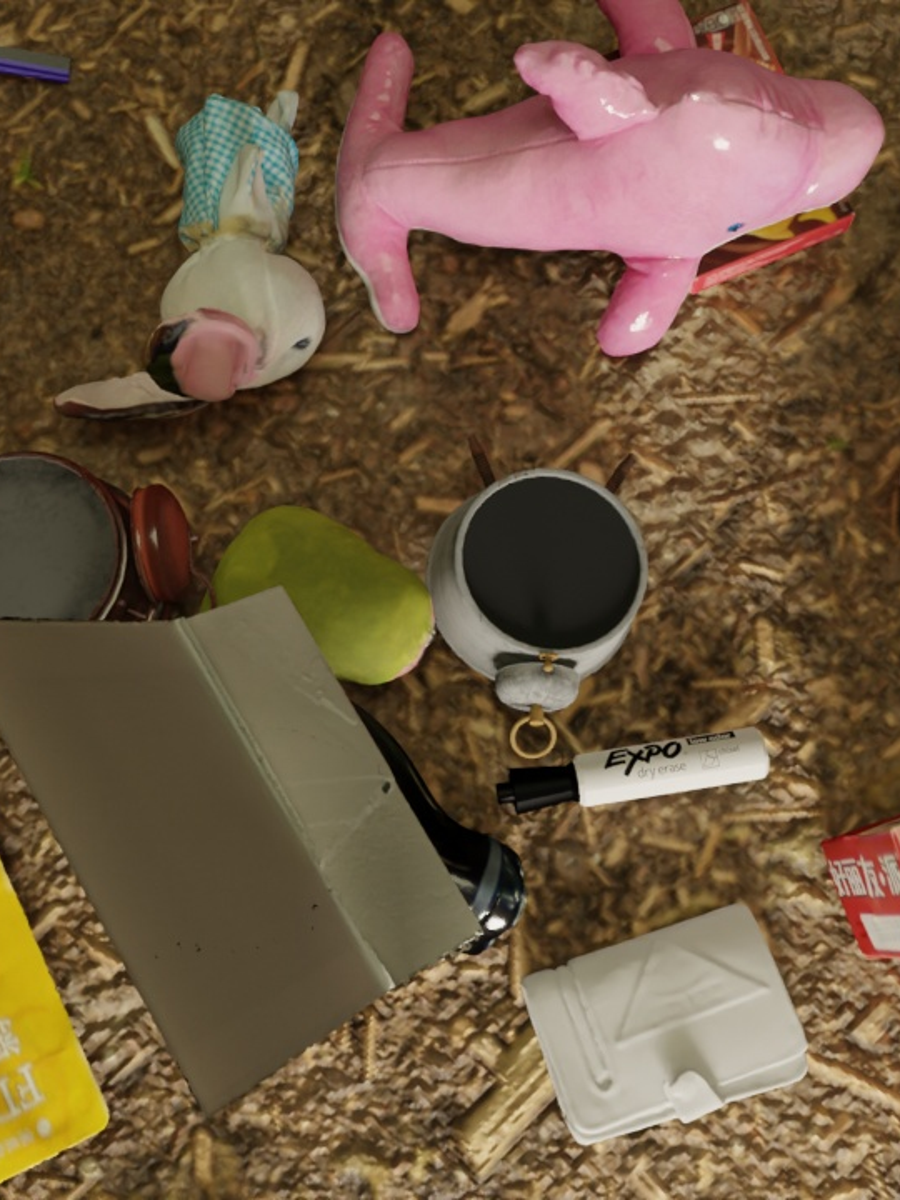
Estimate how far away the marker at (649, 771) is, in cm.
72.0
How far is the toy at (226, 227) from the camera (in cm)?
76.4
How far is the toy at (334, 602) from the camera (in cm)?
72.8
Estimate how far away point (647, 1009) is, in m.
0.68
